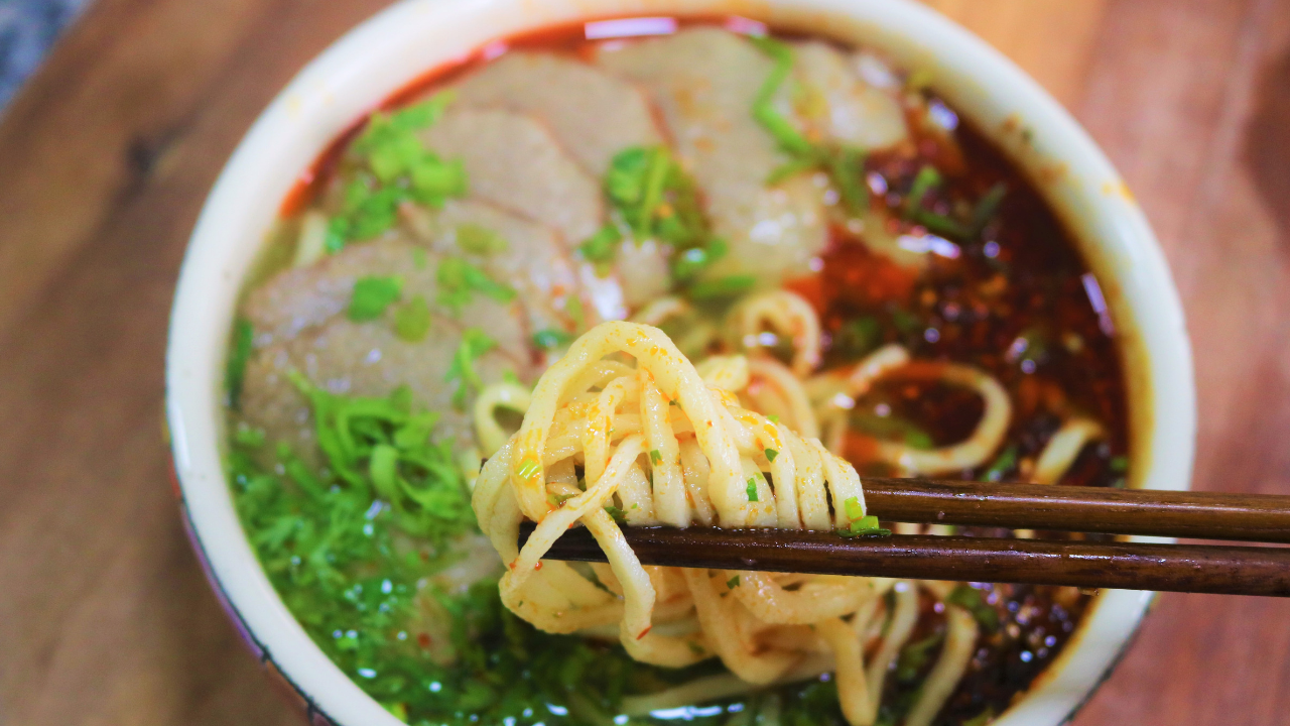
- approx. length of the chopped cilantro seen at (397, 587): 11.3 centimeters
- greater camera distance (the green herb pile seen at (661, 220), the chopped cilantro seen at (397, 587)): the green herb pile
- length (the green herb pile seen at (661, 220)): 3.6 centimeters
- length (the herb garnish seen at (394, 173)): 3.9 centimeters
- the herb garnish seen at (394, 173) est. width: 2.1 centimeters
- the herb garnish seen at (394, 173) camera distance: 23.0 centimeters
